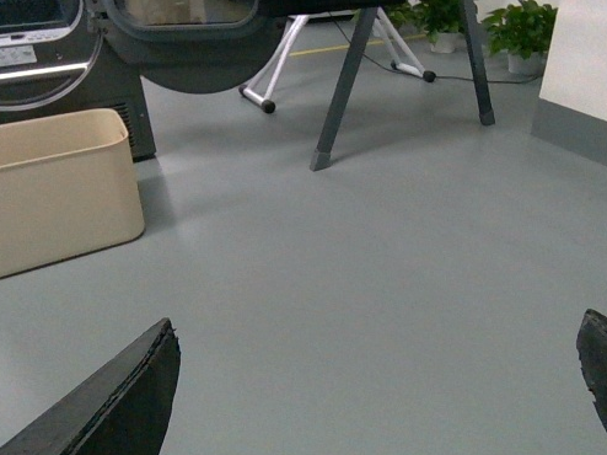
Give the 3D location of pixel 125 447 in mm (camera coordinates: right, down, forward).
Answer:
(-29, 36, 81)

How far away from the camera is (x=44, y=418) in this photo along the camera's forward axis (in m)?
0.075

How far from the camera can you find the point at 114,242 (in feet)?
3.596

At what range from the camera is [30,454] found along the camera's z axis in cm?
6.7

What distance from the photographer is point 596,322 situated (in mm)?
92

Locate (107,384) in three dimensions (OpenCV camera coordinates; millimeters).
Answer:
(-31, 25, 80)

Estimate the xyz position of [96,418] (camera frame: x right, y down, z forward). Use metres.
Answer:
(-0.030, 0.028, 0.073)

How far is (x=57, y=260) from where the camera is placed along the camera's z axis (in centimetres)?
105.9

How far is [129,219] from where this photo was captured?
109.5 centimetres

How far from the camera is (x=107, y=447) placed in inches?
2.98

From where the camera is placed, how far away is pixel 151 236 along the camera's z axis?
1125 mm

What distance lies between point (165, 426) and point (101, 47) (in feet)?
4.303

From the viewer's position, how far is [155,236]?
1.124 metres
